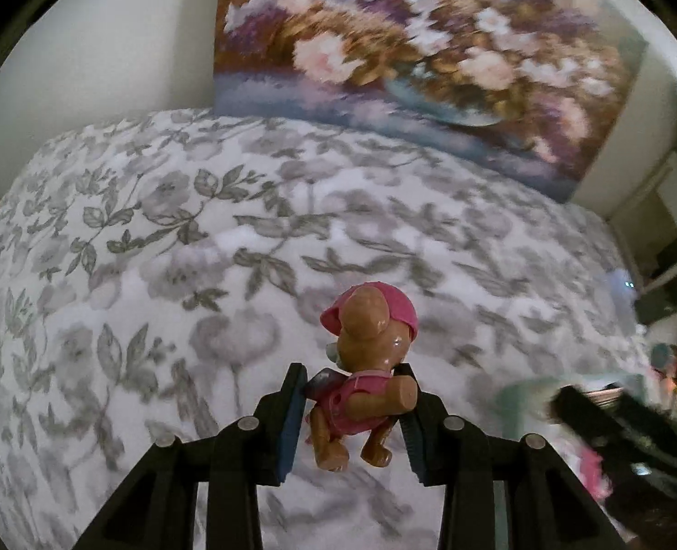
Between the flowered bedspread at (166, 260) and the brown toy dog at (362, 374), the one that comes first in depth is the brown toy dog.
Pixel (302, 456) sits 15.8 cm from the camera.
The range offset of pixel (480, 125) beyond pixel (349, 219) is 5.6 cm.
